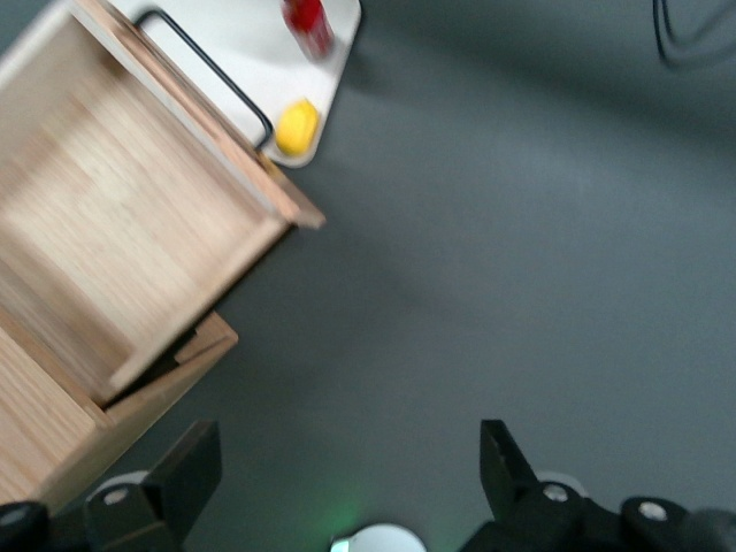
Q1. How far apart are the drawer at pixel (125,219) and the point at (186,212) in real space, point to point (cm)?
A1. approximately 6.0 cm

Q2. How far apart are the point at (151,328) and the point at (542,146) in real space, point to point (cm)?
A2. approximately 57.2 cm

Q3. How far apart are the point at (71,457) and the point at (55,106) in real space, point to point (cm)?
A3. approximately 30.8 cm

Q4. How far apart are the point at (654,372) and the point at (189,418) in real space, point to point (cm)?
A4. approximately 75.1 cm

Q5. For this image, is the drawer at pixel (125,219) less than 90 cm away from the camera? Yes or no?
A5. yes

